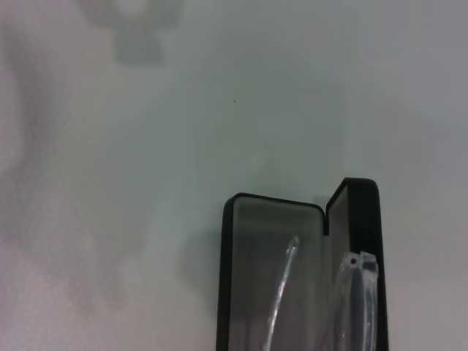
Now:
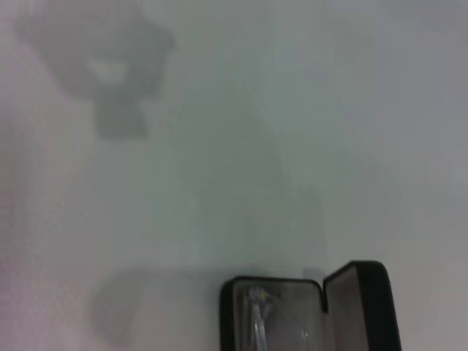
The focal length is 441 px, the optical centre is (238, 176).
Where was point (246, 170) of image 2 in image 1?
[266, 108]
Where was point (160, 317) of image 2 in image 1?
[176, 235]
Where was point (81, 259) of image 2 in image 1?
[107, 179]
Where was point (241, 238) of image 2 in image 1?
[257, 171]
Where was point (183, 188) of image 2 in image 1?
[202, 122]
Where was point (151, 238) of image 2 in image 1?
[170, 166]
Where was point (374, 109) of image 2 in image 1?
[409, 51]
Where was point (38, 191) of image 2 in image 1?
[70, 118]
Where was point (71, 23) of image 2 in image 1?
out of view
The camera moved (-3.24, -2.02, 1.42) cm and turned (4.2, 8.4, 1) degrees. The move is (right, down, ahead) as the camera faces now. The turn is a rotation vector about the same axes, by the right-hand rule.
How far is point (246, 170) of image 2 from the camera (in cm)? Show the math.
Match in image 1: (266, 108)
Lens distortion: small
With the camera's turn undone = (266, 108) rotated by (-4.2, -8.4, -1) degrees = (200, 141)
Shift in x = 200 - 246 = -46 px
Pixels from centre = 200 - 238 = -38 px
Depth = (focal length * move right - pixels from centre * move ahead) / shift = (441 * (-3.24) - (-38) * 1.42) / (-46) = (-1428.84 - (-53.96)) / (-46) = -1374.88 / (-46) = 29.9 cm
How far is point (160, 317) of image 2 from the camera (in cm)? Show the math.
Match in image 1: (176, 235)
Lens distortion: small
With the camera's turn undone = (176, 235) rotated by (-4.2, -8.4, -1) degrees = (108, 273)
Shift in x = 108 - 160 = -52 px
Pixels from centre = 108 - 238 = -130 px
Depth = (focal length * move right - pixels from centre * move ahead) / shift = (441 * (-3.24) - (-130) * 1.42) / (-52) = (-1428.84 - (-184.6)) / (-52) = -1244.24 / (-52) = 23.9 cm
